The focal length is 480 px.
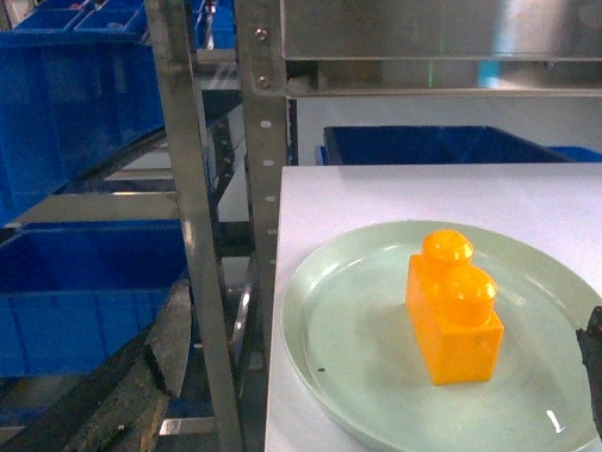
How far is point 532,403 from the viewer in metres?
0.22

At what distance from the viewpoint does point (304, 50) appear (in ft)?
1.25

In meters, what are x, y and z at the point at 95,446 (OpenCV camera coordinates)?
(-0.030, 0.033, 0.074)

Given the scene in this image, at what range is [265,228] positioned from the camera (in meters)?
0.63

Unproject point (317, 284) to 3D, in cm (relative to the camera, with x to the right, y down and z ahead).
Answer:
(1.0, 3.6, 29.9)

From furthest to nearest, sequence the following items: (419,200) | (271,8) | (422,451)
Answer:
(271,8), (419,200), (422,451)

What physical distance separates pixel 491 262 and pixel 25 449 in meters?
0.30

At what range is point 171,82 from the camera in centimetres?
50.7

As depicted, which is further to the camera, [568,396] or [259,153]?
[259,153]

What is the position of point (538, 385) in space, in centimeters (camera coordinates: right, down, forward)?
(11.8, 8.0, 23.2)

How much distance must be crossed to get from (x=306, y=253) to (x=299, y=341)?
0.09 meters

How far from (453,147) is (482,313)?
0.79m

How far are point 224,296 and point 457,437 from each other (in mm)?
520

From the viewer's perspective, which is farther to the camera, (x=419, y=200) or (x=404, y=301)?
(x=419, y=200)

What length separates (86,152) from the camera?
0.64 meters

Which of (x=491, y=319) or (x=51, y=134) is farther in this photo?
(x=51, y=134)

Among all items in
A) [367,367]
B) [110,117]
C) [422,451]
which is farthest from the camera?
[110,117]

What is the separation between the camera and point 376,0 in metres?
0.36

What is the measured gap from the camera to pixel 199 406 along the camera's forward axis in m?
0.85

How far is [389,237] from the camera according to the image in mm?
333

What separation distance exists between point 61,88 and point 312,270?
41.9 centimetres

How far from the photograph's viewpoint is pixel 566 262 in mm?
327

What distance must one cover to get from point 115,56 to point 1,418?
61.3 centimetres
